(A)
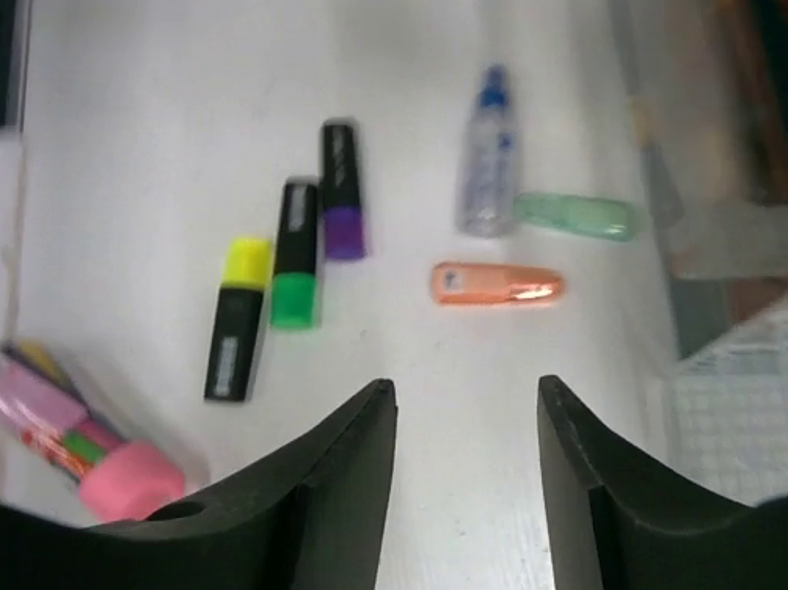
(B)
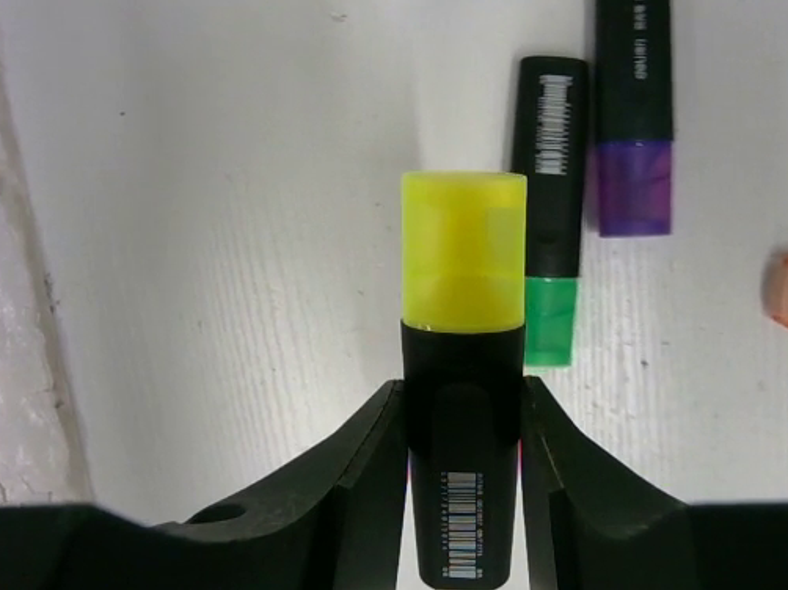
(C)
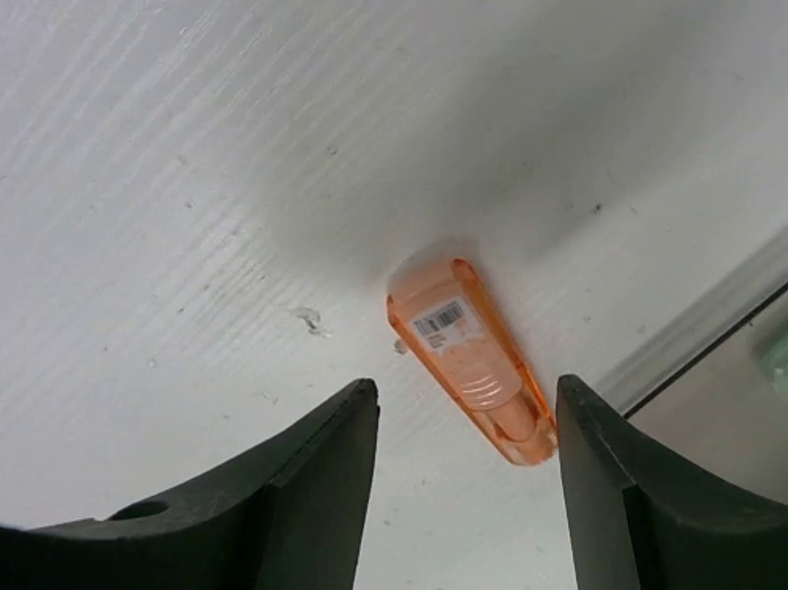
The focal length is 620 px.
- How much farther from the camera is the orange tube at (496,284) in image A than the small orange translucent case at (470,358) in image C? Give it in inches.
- 8.8 in.
